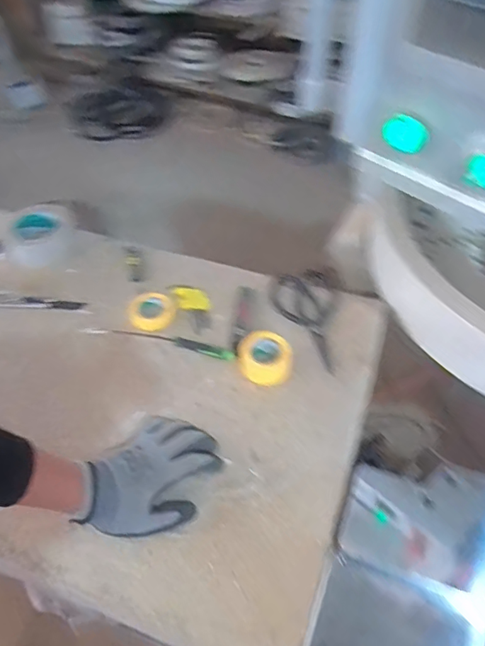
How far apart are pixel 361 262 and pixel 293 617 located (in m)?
0.549

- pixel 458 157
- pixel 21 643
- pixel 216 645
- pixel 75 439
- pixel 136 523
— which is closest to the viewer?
pixel 458 157

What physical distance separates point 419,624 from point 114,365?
18.87 inches

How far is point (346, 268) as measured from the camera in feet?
3.025

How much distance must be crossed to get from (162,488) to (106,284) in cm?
38.7

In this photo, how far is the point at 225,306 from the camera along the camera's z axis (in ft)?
2.547

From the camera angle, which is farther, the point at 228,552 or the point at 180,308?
the point at 180,308

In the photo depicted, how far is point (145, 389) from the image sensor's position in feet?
2.272

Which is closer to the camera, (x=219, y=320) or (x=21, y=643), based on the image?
(x=219, y=320)

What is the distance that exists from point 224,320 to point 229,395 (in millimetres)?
133

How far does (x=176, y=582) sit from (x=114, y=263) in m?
0.513

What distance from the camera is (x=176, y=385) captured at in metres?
0.692

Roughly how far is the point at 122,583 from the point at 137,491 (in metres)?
0.097

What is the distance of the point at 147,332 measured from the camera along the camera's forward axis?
0.752m

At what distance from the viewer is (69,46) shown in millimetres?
2128

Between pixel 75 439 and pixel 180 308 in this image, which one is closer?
pixel 75 439

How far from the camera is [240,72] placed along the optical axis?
8.439ft

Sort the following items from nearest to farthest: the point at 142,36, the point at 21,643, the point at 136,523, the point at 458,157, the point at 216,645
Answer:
the point at 458,157 < the point at 216,645 < the point at 136,523 < the point at 21,643 < the point at 142,36

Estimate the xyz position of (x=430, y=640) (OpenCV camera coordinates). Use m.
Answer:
(0.185, 0.313, 0.497)

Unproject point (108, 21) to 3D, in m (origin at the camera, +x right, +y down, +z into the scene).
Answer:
(-0.559, -1.256, 2.103)

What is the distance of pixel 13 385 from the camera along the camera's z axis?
0.696 metres

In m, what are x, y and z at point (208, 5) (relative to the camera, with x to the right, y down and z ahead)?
(-0.156, -1.468, 2.335)

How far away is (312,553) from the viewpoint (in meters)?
0.554
